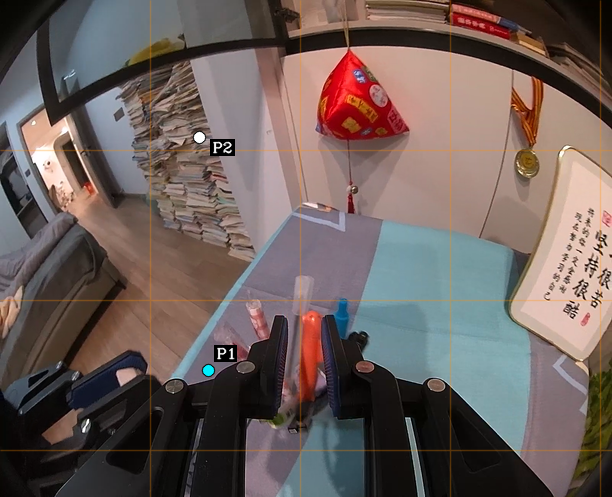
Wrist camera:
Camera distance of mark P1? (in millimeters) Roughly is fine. 248 mm from the camera.
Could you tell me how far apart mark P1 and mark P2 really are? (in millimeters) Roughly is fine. Just about 815 mm.
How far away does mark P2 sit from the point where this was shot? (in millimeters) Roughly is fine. It's 731 mm away.
